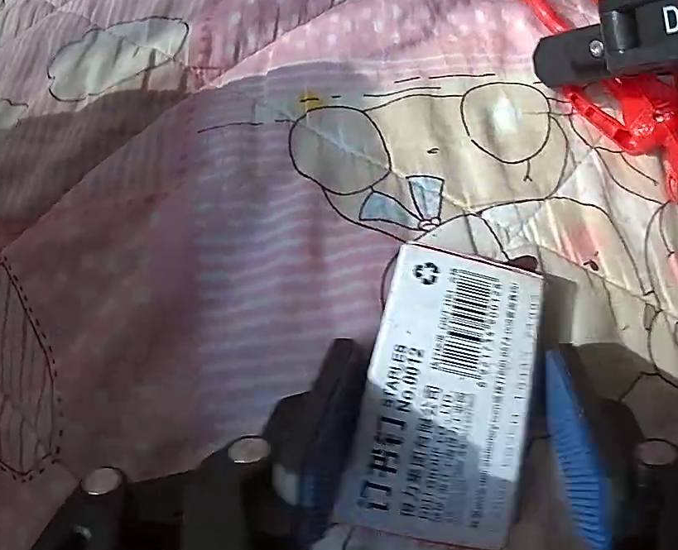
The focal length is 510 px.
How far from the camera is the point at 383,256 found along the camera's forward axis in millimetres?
140

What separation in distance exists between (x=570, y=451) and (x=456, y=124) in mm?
112

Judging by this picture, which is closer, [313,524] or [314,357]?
[313,524]

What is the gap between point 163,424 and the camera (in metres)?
0.123

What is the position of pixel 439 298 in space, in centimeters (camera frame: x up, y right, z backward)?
(-0.6, 2.3, -11.5)

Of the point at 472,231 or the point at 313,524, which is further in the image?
the point at 472,231

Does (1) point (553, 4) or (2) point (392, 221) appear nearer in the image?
(2) point (392, 221)

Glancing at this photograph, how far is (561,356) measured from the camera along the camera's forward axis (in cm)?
10.3

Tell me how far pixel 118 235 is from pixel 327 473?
0.100 metres

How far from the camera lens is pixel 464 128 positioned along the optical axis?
15.8 cm

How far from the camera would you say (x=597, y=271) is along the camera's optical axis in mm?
135

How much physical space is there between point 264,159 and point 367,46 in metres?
0.061

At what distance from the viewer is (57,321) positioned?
136 millimetres

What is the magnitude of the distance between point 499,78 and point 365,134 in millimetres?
56

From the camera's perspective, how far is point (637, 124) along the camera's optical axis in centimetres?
14.0

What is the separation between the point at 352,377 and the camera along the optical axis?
0.106m

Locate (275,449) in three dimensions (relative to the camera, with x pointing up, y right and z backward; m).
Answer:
(-0.029, -0.012, -0.082)

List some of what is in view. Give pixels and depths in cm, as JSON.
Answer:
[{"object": "small staple box", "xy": [453, 391], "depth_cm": 10.6}]
